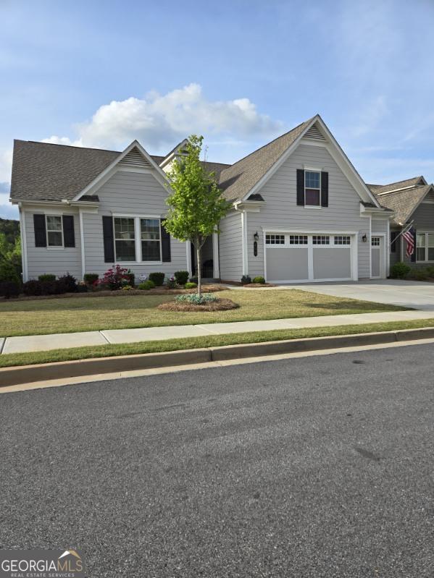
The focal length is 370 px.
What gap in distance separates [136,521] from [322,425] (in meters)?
1.94

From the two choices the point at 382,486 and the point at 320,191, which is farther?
the point at 320,191

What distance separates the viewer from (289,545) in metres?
2.00

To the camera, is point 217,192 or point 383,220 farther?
point 383,220

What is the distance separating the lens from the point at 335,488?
251 cm

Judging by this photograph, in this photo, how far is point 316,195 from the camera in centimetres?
1970

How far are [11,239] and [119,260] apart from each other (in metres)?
55.2

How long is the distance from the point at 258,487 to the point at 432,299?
11883 millimetres

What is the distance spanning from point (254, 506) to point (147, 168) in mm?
17146

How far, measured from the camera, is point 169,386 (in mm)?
4625

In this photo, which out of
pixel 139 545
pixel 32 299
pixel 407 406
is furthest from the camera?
pixel 32 299

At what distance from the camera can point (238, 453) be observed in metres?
2.99

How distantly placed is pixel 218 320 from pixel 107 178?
11.1 m

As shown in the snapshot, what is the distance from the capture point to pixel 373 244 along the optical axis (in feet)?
73.6

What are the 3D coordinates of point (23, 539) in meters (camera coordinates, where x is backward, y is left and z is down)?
(-2.07, 1.08, 1.40)

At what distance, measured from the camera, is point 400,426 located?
3432 mm

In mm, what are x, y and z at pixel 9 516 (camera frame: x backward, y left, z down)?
(-2264, 1262, 1386)

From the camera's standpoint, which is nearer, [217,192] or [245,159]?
[217,192]

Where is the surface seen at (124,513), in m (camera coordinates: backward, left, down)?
(-2.28, 0.56, 1.38)

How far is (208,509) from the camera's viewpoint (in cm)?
231

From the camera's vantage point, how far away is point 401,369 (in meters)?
5.25

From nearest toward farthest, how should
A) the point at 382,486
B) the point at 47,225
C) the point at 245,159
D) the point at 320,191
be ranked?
the point at 382,486 < the point at 47,225 < the point at 320,191 < the point at 245,159

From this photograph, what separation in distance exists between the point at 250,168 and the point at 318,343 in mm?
16313
